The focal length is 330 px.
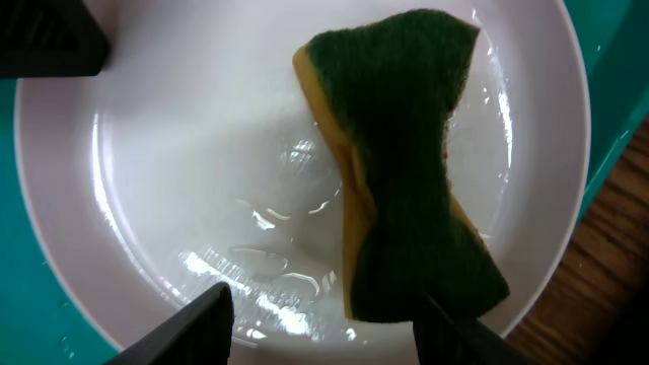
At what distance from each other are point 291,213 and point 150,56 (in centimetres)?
8.3

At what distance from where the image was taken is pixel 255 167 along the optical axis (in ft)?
0.420

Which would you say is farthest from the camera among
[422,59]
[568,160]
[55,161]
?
[55,161]

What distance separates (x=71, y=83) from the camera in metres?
0.125

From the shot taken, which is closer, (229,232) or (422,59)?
(422,59)

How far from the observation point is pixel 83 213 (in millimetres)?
133

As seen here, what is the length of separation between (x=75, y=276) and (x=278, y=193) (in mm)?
89

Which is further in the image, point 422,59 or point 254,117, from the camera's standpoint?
point 254,117

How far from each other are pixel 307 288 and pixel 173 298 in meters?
0.057

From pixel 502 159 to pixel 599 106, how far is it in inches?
1.28

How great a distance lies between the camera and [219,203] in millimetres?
131

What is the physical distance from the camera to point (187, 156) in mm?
130

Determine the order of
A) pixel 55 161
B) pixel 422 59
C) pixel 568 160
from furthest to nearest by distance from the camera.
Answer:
pixel 55 161, pixel 568 160, pixel 422 59

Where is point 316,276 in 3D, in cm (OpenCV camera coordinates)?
(-0.2, 3.7, 12.9)

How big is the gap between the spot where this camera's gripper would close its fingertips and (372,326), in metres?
0.045

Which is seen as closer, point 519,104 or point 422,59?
point 422,59

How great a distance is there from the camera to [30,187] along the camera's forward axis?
0.410 feet

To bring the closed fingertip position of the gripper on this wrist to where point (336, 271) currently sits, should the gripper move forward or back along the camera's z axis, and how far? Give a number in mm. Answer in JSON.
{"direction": "forward", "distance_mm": 33}

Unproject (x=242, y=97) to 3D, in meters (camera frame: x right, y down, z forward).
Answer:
(-0.030, -0.032, 0.127)

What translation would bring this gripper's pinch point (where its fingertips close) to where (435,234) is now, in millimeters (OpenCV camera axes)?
(31, -20, -6)

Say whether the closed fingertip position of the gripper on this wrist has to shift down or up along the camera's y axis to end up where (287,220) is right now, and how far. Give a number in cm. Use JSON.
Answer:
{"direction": "up", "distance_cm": 2.0}

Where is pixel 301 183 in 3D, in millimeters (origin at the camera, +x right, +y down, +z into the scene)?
(-8, 1, 127)

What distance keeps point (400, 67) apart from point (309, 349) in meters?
0.112

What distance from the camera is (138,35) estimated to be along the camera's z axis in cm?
12.7

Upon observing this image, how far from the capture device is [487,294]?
0.090 m

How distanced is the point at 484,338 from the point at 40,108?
0.523 feet

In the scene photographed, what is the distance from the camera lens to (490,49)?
11.7cm
